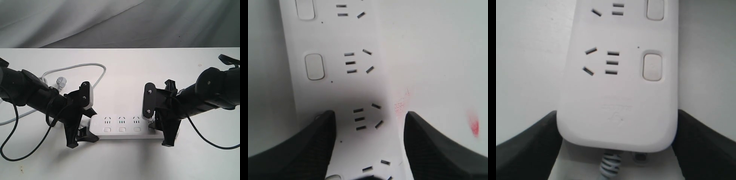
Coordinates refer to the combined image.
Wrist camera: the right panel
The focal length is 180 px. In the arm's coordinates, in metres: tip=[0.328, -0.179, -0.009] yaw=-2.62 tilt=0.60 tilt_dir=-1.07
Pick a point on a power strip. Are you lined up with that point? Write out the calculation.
Power strip: pixel (620, 94)
Going straight down, the gripper lands at: (617, 130)
Offset right in the image ≈ 0.001 m
Offset up in the image ≈ 0.022 m
Image right, in the arm's axes = (cos(yaw), sin(yaw)) = (cos(-2.62), sin(-2.62)) = (-0.867, -0.498)
Image up, in the arm's axes = (-sin(yaw), cos(yaw)) = (0.498, -0.867)
Move = offset right · image right + offset up · image up = 0.001 · (-0.867, -0.498) + 0.022 · (0.498, -0.867) = (0.010, -0.020) m
Goal = tip + move = (0.328, -0.179) + (0.010, -0.020) = (0.338, -0.199) m
Distance to move = √(0.010² + (-0.020)²) = 0.022 m
Lined up (within 0.02 m)? 0.022 ≥ 0.02, so no
